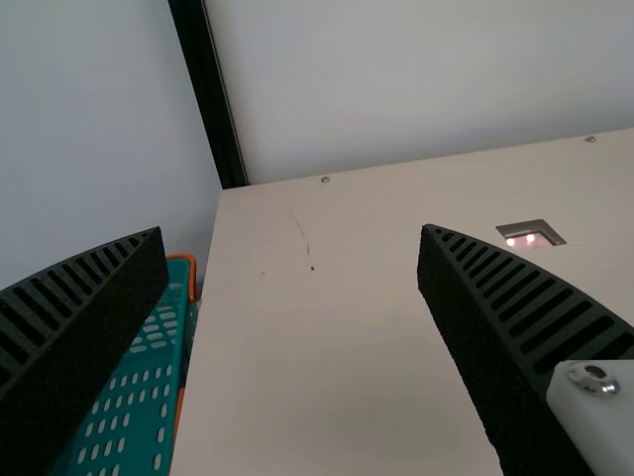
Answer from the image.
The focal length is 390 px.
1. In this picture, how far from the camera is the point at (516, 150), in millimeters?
639
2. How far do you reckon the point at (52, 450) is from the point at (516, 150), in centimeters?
70.4
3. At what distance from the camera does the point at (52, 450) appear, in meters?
0.078
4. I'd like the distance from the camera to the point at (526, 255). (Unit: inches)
17.3
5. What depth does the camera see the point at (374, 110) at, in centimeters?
63.3
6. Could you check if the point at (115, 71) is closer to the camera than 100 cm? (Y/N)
Y
